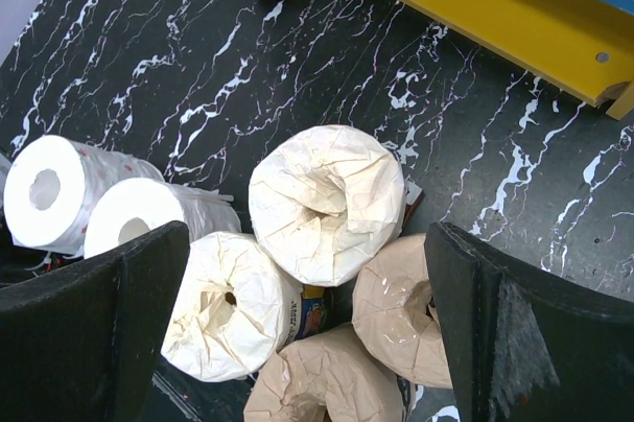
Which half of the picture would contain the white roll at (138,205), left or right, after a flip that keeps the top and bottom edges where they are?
Right

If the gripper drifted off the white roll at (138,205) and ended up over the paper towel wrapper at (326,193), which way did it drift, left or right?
Right

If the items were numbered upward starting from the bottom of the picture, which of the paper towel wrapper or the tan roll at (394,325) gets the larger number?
The paper towel wrapper

